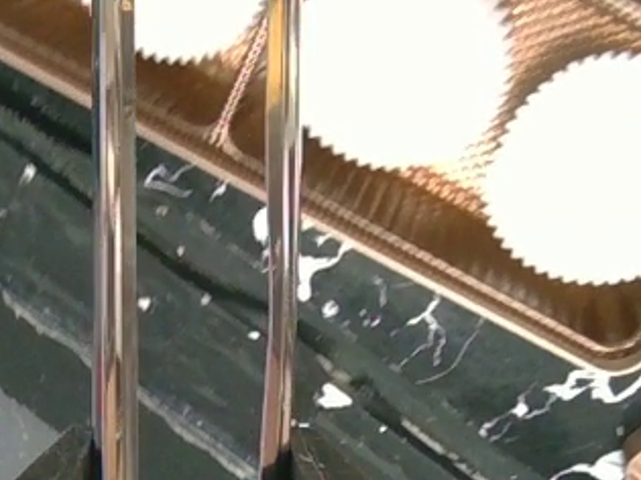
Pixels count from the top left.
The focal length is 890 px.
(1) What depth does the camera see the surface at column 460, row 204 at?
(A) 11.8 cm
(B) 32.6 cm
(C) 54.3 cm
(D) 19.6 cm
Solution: B
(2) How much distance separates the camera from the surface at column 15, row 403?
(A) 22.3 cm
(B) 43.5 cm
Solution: B
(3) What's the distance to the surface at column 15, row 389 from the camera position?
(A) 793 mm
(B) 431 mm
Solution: B
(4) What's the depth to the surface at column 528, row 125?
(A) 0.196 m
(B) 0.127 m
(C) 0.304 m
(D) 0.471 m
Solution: C
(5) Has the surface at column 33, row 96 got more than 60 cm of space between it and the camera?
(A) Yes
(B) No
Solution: B
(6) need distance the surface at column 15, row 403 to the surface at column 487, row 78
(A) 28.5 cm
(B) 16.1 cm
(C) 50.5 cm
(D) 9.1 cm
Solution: A
